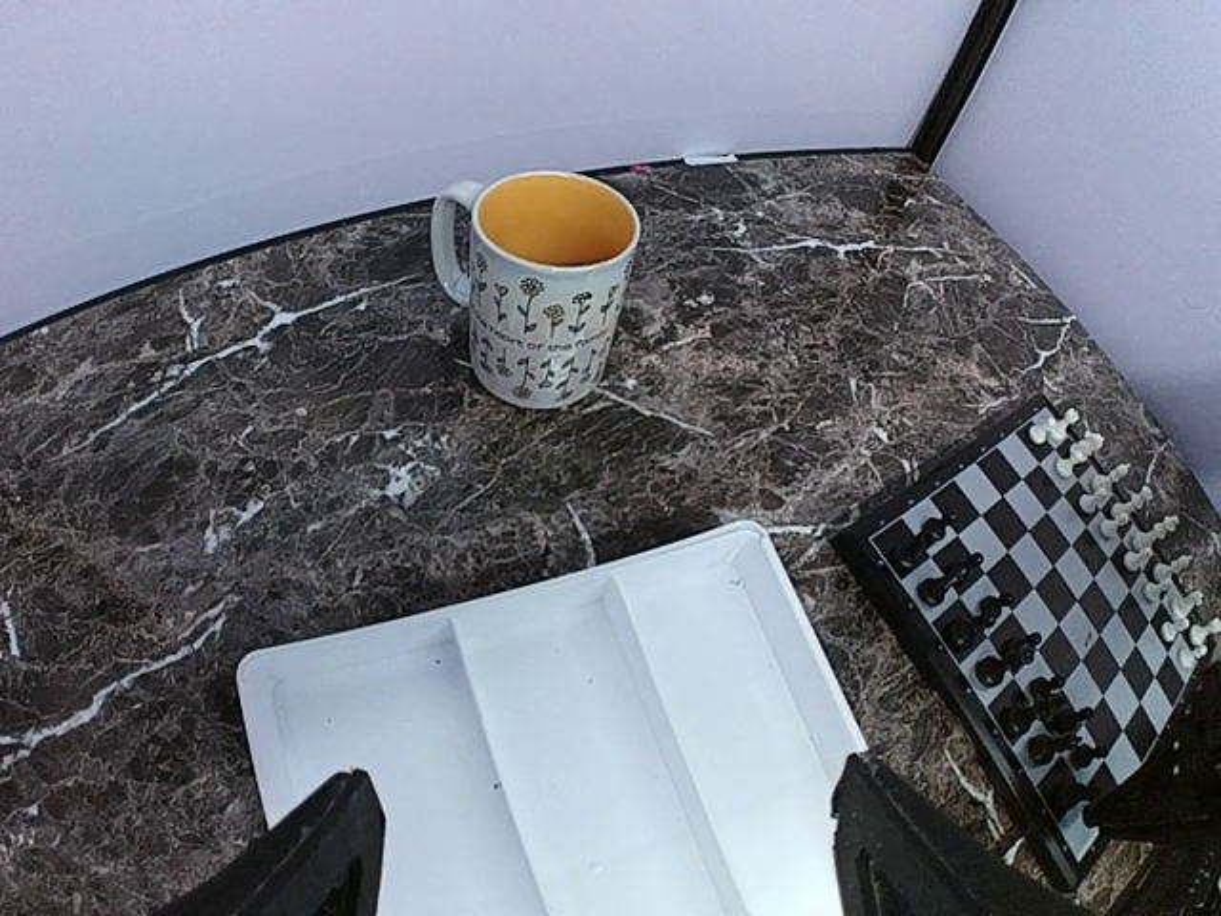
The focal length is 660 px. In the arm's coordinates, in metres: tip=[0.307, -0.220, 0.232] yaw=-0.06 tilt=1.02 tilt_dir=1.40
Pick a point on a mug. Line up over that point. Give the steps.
Mug: at (554, 233)
Spot straight below the gripper: (527, 834)
Error right in the image ≈ -0.003 m
Error up in the image ≈ 0.311 m
Image right, in the arm's axes = (cos(yaw), sin(yaw)) = (cos(-0.06), sin(-0.06)) = (0.998, -0.060)
Image up, in the arm's axes = (-sin(yaw), cos(yaw)) = (0.060, 0.998)
Move = error right × image right + error up × image up = -0.003 × (0.998, -0.060) + 0.311 × (0.060, 0.998) = (0.016, 0.311) m
Target = tip + move = (0.307, -0.220) + (0.016, 0.311) = (0.323, 0.091) m
Distance to move = √(0.016² + 0.311²) = 0.311 m
Lined up before the move (within 0.02 m)? 0.311 ≥ 0.02, so no
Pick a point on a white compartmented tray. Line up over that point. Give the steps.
White compartmented tray: at (617, 739)
Spot straight below the gripper: (527, 834)
Error right in the image ≈ 0.043 m
Error up in the image ≈ 0.048 m
Image right, in the arm's axes = (cos(yaw), sin(yaw)) = (cos(-0.06), sin(-0.06)) = (0.998, -0.060)
Image up, in the arm's axes = (-sin(yaw), cos(yaw)) = (0.060, 0.998)
Move = error right × image right + error up × image up = 0.043 × (0.998, -0.060) + 0.048 × (0.060, 0.998) = (0.046, 0.045) m
Target = tip + move = (0.307, -0.220) + (0.046, 0.045) = (0.353, -0.175) m
Distance to move = √(0.046² + 0.045²) = 0.064 m
Lined up before the move (within 0.02 m)? 0.064 ≥ 0.02, so no
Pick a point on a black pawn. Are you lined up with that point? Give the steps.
Black pawn: at (989, 672)
Spot straight below the gripper: (527, 834)
Error right in the image ≈ 0.264 m
Error up in the image ≈ 0.068 m
Image right, in the arm's axes = (cos(yaw), sin(yaw)) = (cos(-0.06), sin(-0.06)) = (0.998, -0.060)
Image up, in the arm's axes = (-sin(yaw), cos(yaw)) = (0.060, 0.998)
Move = error right × image right + error up × image up = 0.264 × (0.998, -0.060) + 0.068 × (0.060, 0.998) = (0.268, 0.052) m
Target = tip + move = (0.307, -0.220) + (0.268, 0.052) = (0.575, -0.168) m
Distance to move = √(0.268² + 0.052²) = 0.273 m
Lined up (within 0.02 m)? 0.273 ≥ 0.02, so no
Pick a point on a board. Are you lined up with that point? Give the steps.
Board: at (1015, 514)
Spot straight below the gripper: (527, 834)
Error right in the image ≈ 0.333 m
Error up in the image ≈ 0.180 m
Image right, in the arm's axes = (cos(yaw), sin(yaw)) = (cos(-0.06), sin(-0.06)) = (0.998, -0.060)
Image up, in the arm's axes = (-sin(yaw), cos(yaw)) = (0.060, 0.998)
Move = error right × image right + error up × image up = 0.333 × (0.998, -0.060) + 0.180 × (0.060, 0.998) = (0.343, 0.160) m
Target = tip + move = (0.307, -0.220) + (0.343, 0.160) = (0.650, -0.060) m
Distance to move = √(0.343² + 0.160²) = 0.378 m
Lined up (within 0.02 m)? 0.378 ≥ 0.02, so no
